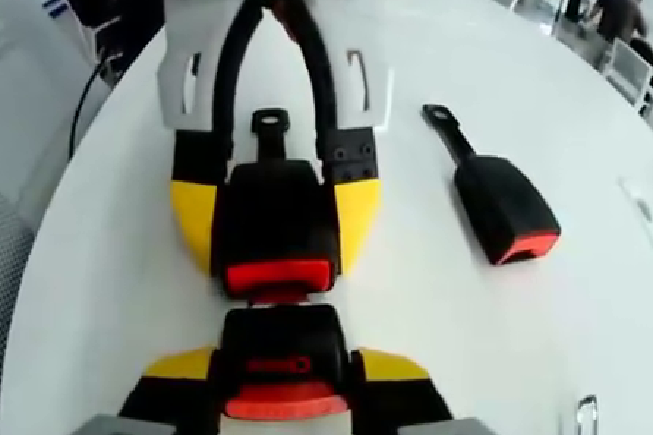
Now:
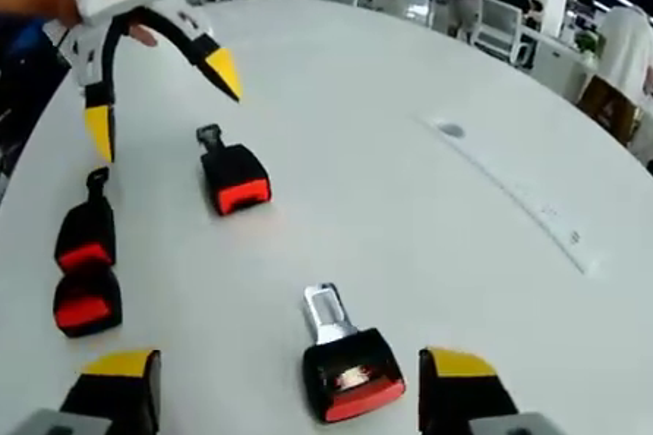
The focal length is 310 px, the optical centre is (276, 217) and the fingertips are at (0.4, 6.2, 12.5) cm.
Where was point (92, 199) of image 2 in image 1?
[267, 161]
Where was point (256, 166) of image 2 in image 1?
[543, 211]
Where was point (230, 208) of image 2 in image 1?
[508, 258]
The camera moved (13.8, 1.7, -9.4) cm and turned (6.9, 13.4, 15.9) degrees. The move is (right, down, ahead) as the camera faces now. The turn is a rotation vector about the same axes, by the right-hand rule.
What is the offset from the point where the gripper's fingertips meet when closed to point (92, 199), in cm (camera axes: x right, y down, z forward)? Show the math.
In image 1: (267, 161)
Lens distortion: too large to triangulate
Depth ≈ 28.2 cm
Right of the camera ≈ -19.1 cm
Down from the camera ≈ -1.8 cm
From the fingertips = (right, down, depth) - fingertips = (-19.1, -1.8, 28.2) - (0.4, 6.2, 12.5) = (-19.5, -8.0, 15.7) cm
Between the fingers? no
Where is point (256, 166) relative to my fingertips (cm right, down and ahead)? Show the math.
In image 1: (543, 211)
Lens distortion: too large to triangulate
Depth ≈ 26.1 cm
Right of the camera = (x - centre x) · depth / focal length = (256 - 276) · 26.1 / 310 = -1.7 cm
Down from the camera = (y - centre y) · depth / focal length = (166 - 217) · 26.1 / 310 = -4.3 cm
From the fingertips = (right, down, depth) - fingertips = (-1.7, -4.3, 26.1) - (0.4, 6.2, 12.5) = (-2.1, -10.5, 13.6) cm
Between the fingers? no
